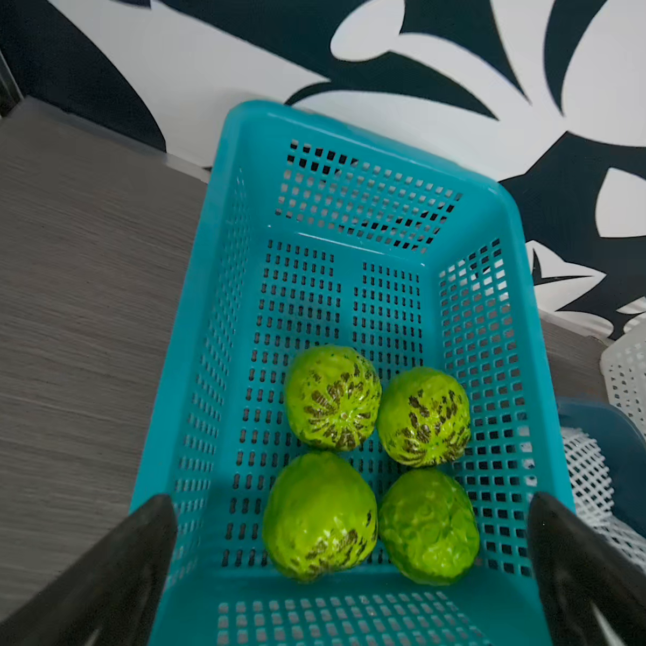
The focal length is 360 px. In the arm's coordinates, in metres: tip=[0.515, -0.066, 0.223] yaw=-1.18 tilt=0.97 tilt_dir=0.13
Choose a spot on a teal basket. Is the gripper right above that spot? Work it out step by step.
Teal basket: at (477, 313)
Spot straight below the gripper: (248, 504)
Error right in the picture ~ 0.182 m
Error up in the picture ~ 0.148 m
Picture right, in the arm's axes = (cos(yaw), sin(yaw)) = (cos(-1.18), sin(-1.18)) = (0.381, -0.925)
Picture up, in the arm's axes = (-sin(yaw), cos(yaw)) = (0.925, 0.381)
Move = error right * picture right + error up * picture up = 0.182 * (0.381, -0.925) + 0.148 * (0.925, 0.381) = (0.206, -0.112) m
New position = tip + move = (0.515, -0.066) + (0.206, -0.112) = (0.721, -0.178) m
Distance to move = sqrt(0.206**2 + (-0.112)**2) = 0.234 m
Lined up (within 0.02 m)? 0.234 >= 0.02, so no
